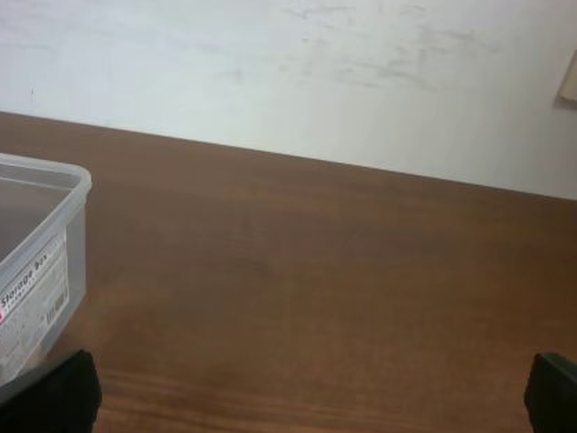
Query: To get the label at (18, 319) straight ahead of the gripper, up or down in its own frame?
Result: Down.
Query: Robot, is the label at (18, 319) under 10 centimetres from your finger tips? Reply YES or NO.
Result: NO.
